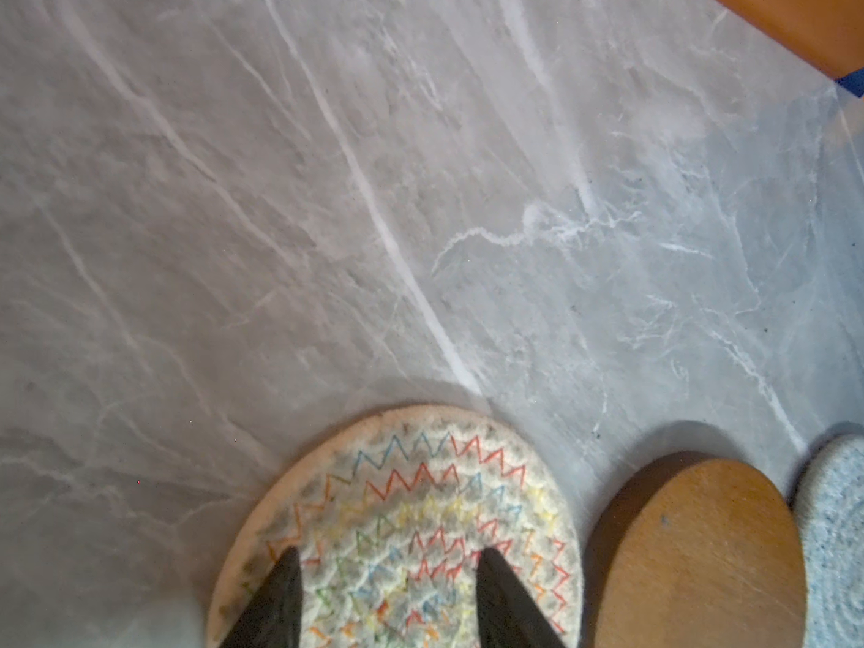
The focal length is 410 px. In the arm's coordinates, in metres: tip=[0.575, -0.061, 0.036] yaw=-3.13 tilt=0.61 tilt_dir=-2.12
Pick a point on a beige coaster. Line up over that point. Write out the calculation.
Beige coaster: at (391, 487)
Going straight down, the gripper lands at: (372, 555)
Offset right in the picture ≈ 0.005 m
Offset up in the picture ≈ 0.015 m
Picture right, in the arm's axes = (cos(yaw), sin(yaw)) = (cos(-3.13), sin(-3.13)) = (-1.000, -0.012)
Picture up, in the arm's axes = (-sin(yaw), cos(yaw)) = (0.012, -1.000)
Move = offset right * picture right + offset up * picture up = 0.005 * (-1.000, -0.012) + 0.015 * (0.012, -1.000) = (-0.005, -0.015) m
New position = tip + move = (0.575, -0.061) + (-0.005, -0.015) = (0.570, -0.076) m
Distance to move = sqrt((-0.005)^2 + (-0.015)^2) = 0.016 m
Lined up already (within 0.02 m)? 0.016 < 0.02, so yes
